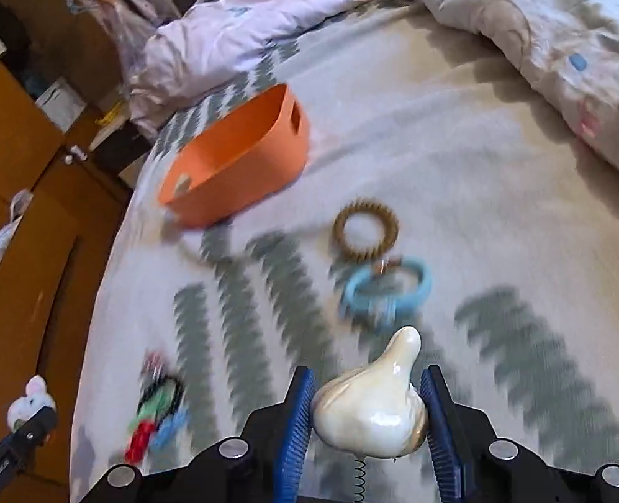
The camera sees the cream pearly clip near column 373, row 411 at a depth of 0.093 m.
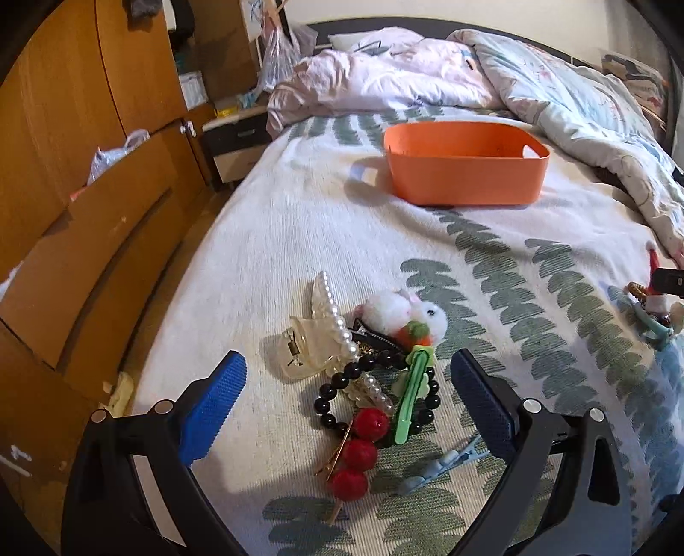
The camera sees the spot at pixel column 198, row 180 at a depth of 1.215 m.
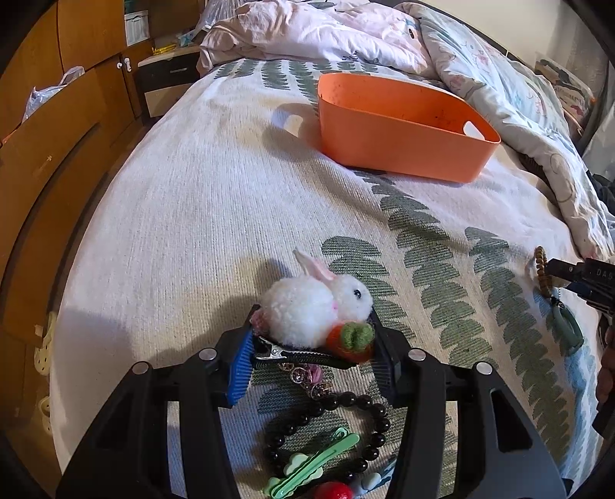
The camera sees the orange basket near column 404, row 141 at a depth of 0.180 m.
